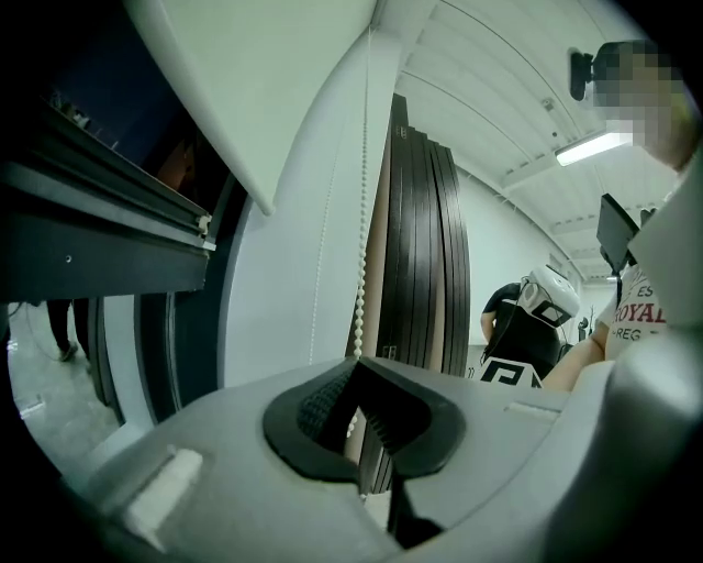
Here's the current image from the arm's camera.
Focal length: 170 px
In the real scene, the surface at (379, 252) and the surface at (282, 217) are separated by 227 millimeters, point to point.
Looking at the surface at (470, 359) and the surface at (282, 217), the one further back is the surface at (470, 359).
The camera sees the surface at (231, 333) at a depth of 276 millimeters.
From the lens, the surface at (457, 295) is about 536 millimeters away.
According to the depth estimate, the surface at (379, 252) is 388 millimeters from the camera.
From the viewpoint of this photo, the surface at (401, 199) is 398 millimeters away.
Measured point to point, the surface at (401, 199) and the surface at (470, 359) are 1342 millimeters apart.
